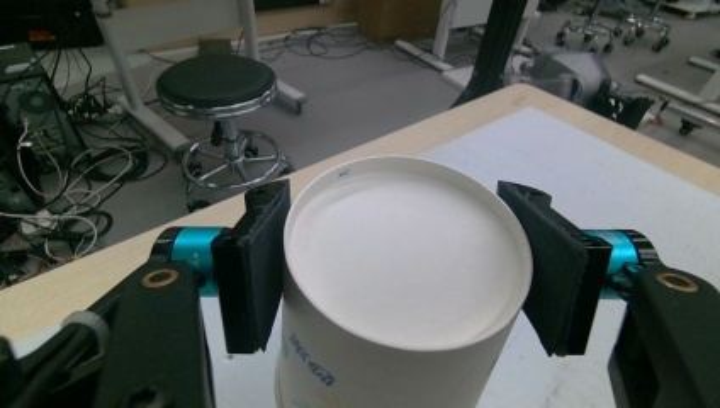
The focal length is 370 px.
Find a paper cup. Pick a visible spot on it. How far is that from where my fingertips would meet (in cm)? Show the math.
Where the fingertips would meet: at (391, 227), depth ≈ 11.4 cm
Paper cup: at (408, 249), depth ≈ 8.5 cm
Ahead = object depth - fingertip depth = 8.5 - 11.4 = -2.9 cm
Right of the fingertips ≈ 0.2 cm
Down from the fingertips ≈ 0.3 cm
Straight-line distance = √(ahead² + right² + down²) = √((-2.9)² + 0.2² + 0.3²) = 2.9 cm
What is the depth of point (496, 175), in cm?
41.5
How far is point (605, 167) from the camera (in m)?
0.446
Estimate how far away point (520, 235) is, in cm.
8.7
